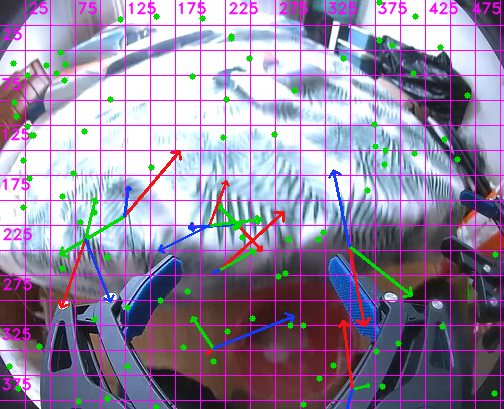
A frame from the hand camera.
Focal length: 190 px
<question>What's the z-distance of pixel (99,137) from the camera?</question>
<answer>The camera sees pixel (99,137) at a depth of 11 inches.</answer>
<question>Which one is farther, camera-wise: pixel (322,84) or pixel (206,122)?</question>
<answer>Seen from the camera, of pixel (322,84) and pixel (206,122) the further one is pixel (322,84).</answer>
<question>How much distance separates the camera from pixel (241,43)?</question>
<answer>Pixel (241,43) lies at roughly 23 inches from the camera.</answer>
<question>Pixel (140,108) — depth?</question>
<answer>The distance between the lens and pixel (140,108) is 13 inches.</answer>
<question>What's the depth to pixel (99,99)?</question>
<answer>In this image, the depth of pixel (99,99) is roughly 17 inches.</answer>
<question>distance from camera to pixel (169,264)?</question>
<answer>Pixel (169,264) has a depth from the camera of 4 inches.</answer>
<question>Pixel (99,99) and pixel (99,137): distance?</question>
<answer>From pixel (99,99) to pixel (99,137) it is 13 inches.</answer>
